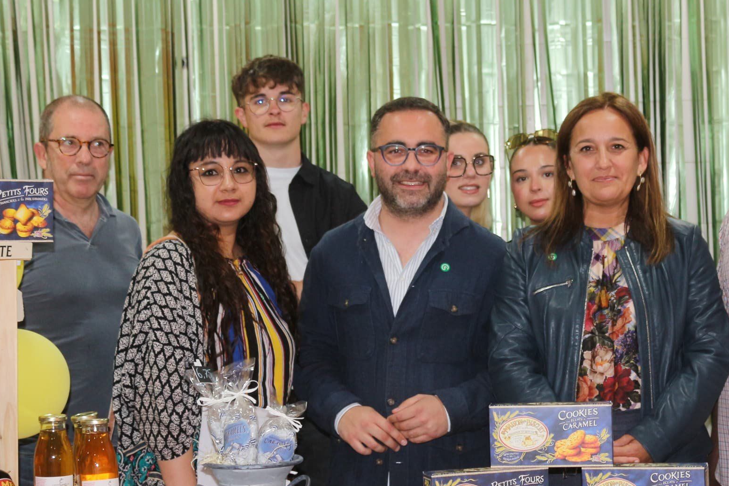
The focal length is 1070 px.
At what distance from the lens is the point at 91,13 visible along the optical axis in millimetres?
5239

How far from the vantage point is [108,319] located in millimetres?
3503

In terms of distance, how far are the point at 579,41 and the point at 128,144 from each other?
7.25 feet

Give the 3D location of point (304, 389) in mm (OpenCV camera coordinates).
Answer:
(-156, 386, 2827)

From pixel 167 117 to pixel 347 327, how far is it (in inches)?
105

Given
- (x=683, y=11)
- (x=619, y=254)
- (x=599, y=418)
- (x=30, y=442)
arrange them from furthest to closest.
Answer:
1. (x=683, y=11)
2. (x=30, y=442)
3. (x=619, y=254)
4. (x=599, y=418)

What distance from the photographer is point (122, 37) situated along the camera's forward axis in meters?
5.23

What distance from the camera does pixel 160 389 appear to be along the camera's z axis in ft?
8.47

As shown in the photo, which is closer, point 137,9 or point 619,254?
point 619,254

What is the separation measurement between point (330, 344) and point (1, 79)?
10.1ft

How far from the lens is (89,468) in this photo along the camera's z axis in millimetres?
2282

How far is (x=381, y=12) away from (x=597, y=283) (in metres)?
2.80

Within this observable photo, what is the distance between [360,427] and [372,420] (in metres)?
0.04

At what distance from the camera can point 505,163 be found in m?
5.04

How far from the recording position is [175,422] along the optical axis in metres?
2.58

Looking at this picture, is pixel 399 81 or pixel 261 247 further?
pixel 399 81

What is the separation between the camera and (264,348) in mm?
2779

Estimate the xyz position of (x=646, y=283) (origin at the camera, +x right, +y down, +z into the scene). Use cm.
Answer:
(69, 10, 257)

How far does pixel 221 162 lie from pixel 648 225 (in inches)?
43.4

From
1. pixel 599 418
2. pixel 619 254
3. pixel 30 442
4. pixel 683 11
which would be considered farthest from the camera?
pixel 683 11

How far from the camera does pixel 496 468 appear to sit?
2.16m

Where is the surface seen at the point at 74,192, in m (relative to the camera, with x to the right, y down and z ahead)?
(-0.94, -0.17, 3.56)

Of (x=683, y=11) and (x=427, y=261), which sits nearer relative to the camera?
(x=427, y=261)
